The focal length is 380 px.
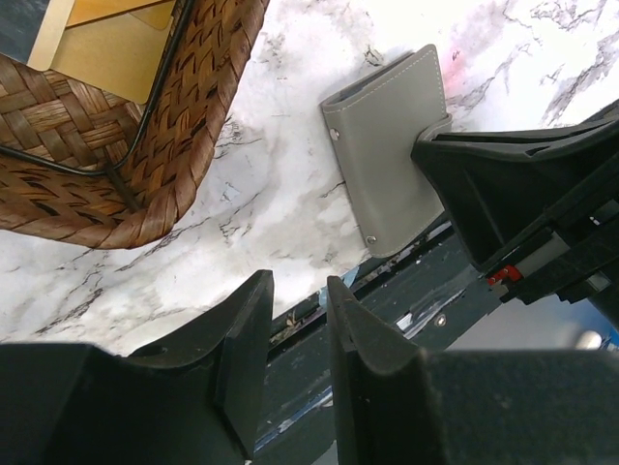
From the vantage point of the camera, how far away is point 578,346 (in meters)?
0.604

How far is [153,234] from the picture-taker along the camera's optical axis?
0.299ft

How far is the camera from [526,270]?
6.60 inches

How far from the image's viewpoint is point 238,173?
186mm

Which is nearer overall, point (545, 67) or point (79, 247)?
point (79, 247)

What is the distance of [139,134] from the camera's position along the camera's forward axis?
148 millimetres

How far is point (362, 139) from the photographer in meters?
0.205

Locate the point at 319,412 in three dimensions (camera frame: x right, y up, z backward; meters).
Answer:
(0.006, -0.134, -0.289)

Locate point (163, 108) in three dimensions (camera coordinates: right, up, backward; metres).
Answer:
(-0.050, 0.043, -0.127)

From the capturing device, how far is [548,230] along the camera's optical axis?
5.94 inches

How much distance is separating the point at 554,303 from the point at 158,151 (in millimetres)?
532

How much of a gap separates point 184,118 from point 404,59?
0.491ft

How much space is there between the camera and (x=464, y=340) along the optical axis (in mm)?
385

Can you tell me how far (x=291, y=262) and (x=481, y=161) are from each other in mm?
115

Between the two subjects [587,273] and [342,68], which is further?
[342,68]

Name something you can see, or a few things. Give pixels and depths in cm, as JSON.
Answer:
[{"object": "woven tray", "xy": [193, 126], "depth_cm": 9.9}]

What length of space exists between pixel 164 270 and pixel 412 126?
0.157m

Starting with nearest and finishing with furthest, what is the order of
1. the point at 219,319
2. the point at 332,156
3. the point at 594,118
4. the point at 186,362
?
1. the point at 186,362
2. the point at 219,319
3. the point at 332,156
4. the point at 594,118
